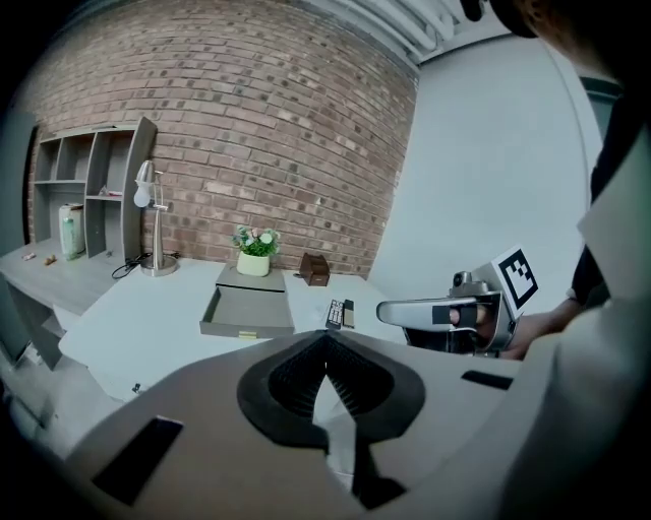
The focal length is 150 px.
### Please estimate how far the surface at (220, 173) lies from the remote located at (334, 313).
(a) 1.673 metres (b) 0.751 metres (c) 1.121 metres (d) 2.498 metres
b

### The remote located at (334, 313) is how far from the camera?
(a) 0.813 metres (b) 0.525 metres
b

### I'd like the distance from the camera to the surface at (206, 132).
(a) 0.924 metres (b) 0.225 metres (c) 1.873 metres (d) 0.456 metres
d

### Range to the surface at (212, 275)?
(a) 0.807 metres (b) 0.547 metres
b

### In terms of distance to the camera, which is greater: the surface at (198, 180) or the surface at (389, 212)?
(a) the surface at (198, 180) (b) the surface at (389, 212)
b

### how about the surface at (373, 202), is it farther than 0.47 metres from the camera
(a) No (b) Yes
b

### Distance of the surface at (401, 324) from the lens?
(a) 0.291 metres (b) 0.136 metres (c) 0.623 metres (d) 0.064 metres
b

